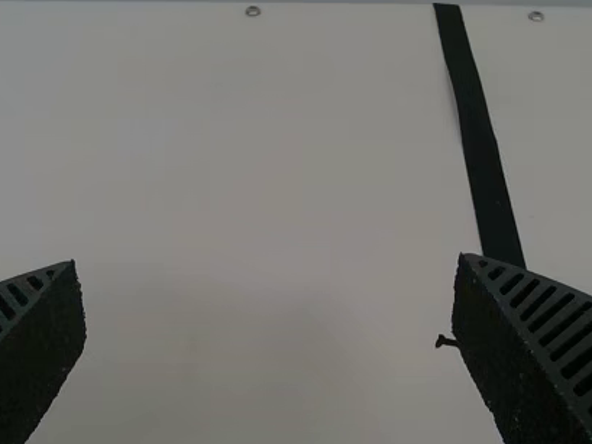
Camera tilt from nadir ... 42 degrees
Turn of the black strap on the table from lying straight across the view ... 87 degrees
